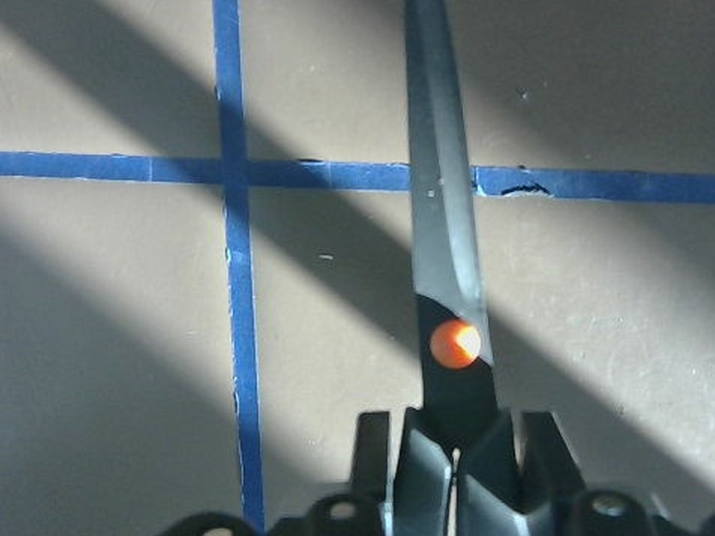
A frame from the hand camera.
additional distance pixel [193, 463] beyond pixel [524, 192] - 6 centimetres
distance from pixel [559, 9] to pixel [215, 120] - 13 centimetres
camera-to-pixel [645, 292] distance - 24 centimetres
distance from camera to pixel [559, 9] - 23 centimetres
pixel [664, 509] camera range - 26 centimetres
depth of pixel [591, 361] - 25 centimetres
